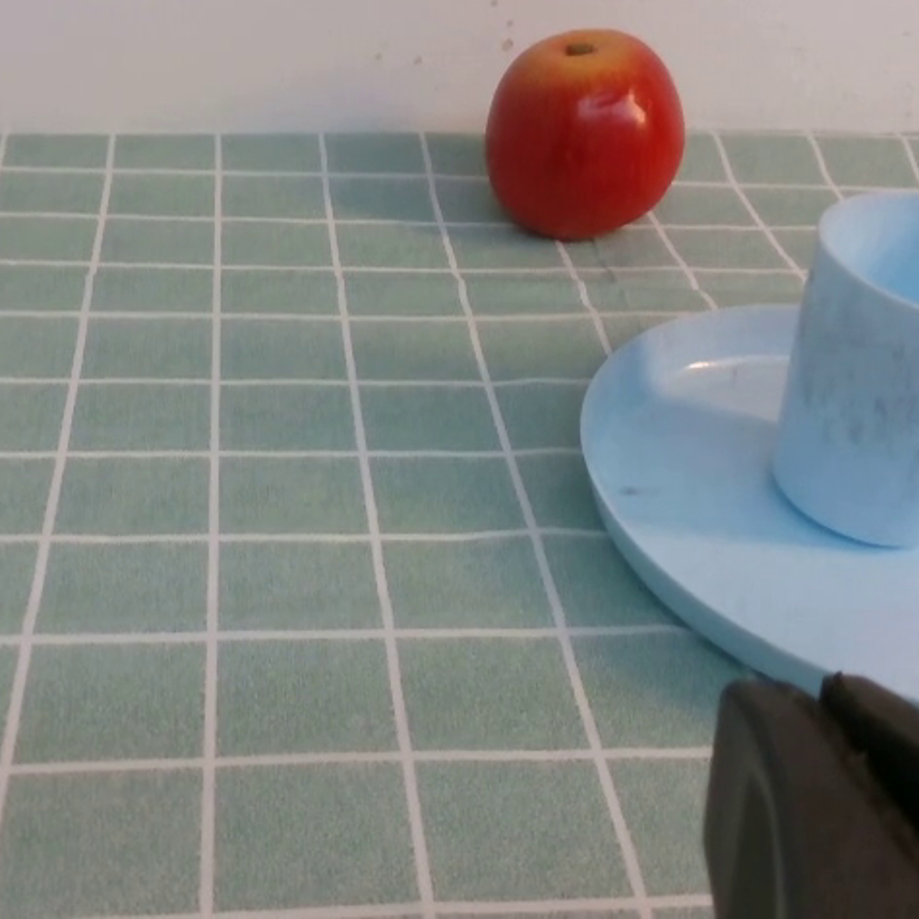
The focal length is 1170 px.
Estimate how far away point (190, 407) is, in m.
0.41
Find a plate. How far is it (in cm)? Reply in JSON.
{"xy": [803, 600], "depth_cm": 34.5}
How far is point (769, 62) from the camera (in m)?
0.61
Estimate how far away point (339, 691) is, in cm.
31.1
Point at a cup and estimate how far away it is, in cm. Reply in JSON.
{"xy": [875, 444], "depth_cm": 33.8}
